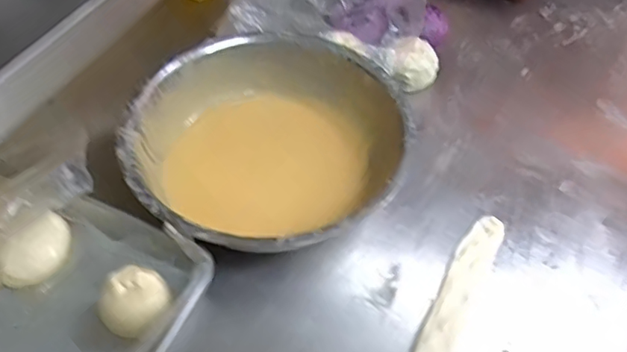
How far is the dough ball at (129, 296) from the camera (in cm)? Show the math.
Endpoints: (158, 272), (105, 326)
True size ≈ 7.4 cm
Size in pixels = √((158 - 105)² + (326 - 272)²) = 76 px
Focal length ≈ 550 px
Depth = focal length × true size / size in pixels = 550 × 7.4 / 76 = 53.6 cm
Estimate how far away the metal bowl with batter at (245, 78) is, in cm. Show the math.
Endpoints: (117, 145), (407, 145)
True size ≈ 34.7 cm
Size in pixels = 407 - 117 = 290 px
Depth = focal length × true size / size in pixels = 550 × 34.7 / 290 = 65.8 cm
